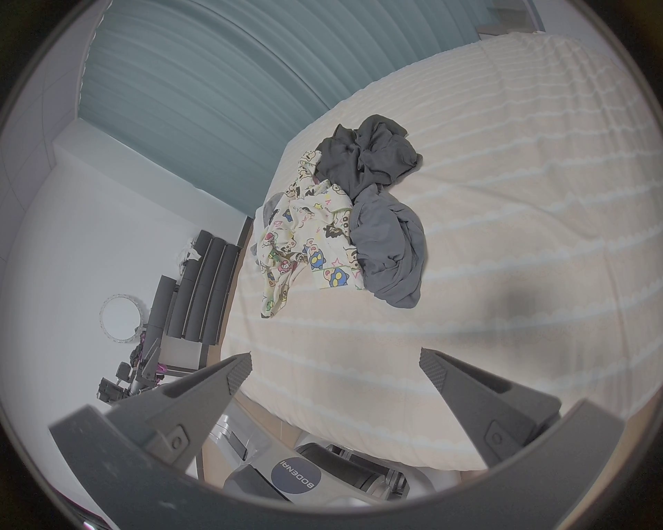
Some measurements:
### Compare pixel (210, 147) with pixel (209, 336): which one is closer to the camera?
Looks like pixel (210, 147).

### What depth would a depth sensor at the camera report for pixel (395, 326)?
That's 0.25 m.

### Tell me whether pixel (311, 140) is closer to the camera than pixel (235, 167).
yes

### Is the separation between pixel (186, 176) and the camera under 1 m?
no

